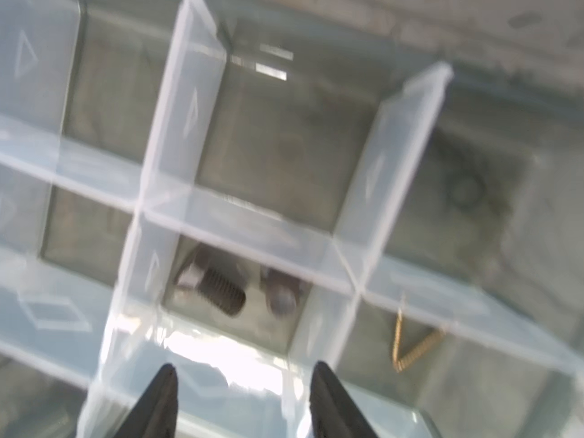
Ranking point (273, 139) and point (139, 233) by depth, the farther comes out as point (273, 139).
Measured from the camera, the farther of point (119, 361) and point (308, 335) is point (308, 335).
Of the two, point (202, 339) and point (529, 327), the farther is point (202, 339).
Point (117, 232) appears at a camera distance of 0.147 m.
